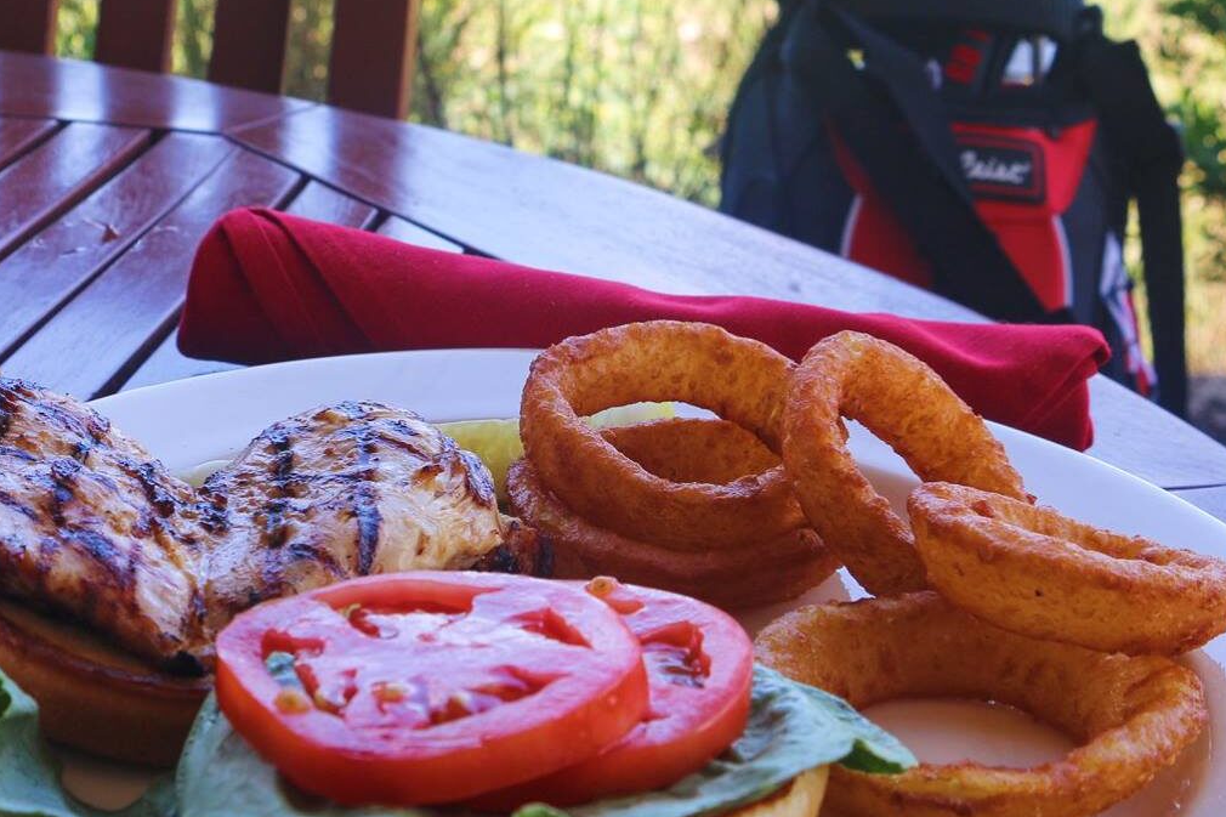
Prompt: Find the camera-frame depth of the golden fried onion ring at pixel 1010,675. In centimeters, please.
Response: Roughly 58.6 cm

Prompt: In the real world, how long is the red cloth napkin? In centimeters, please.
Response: Roughly 22.7 cm

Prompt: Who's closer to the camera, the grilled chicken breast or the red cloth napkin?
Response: The grilled chicken breast

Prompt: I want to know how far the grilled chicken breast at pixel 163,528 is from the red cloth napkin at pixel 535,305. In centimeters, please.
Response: Roughly 19.0 cm

